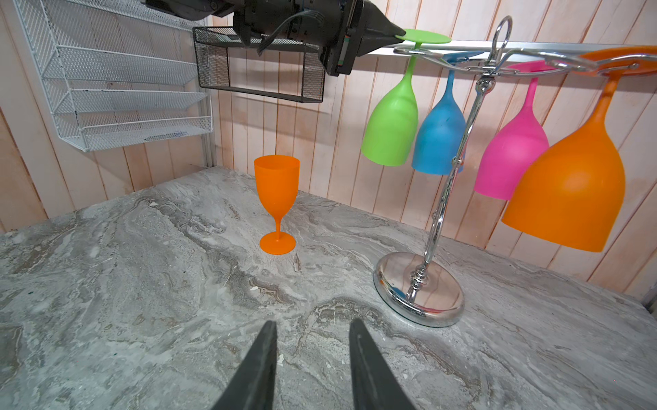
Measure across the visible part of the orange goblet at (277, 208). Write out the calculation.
Real span ≈ 18.6 cm
Opposite edges: (277, 155), (277, 254)
Span in pixels = 254 - 155 = 99 px
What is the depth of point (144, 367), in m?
0.266
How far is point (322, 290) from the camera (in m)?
0.387
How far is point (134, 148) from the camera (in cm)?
66.9
